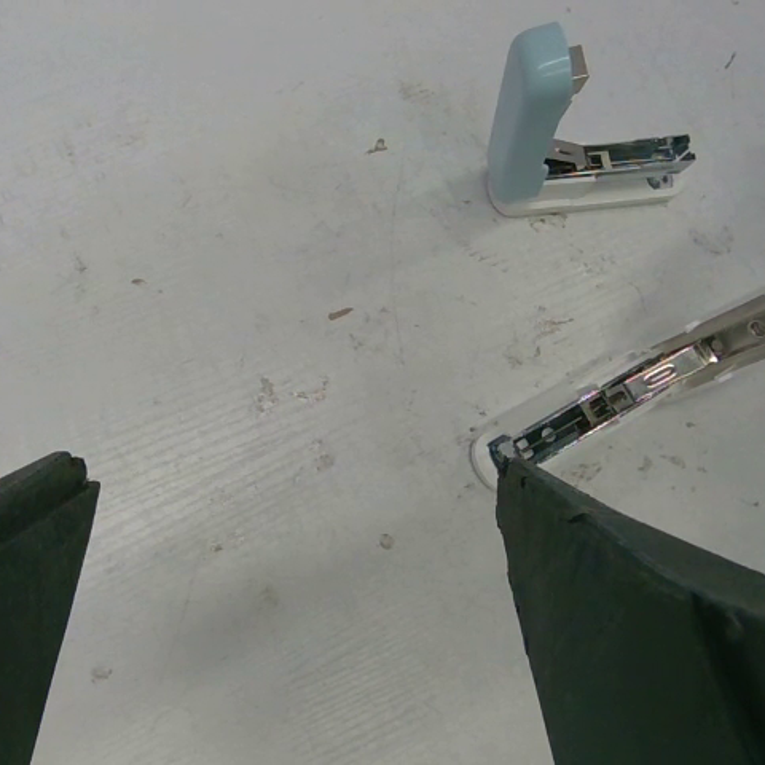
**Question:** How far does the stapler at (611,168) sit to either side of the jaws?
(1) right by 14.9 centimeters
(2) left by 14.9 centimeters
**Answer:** (1)

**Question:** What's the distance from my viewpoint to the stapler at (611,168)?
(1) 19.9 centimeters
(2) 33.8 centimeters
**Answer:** (2)

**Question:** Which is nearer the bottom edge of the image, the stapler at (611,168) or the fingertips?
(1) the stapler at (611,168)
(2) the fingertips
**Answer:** (2)

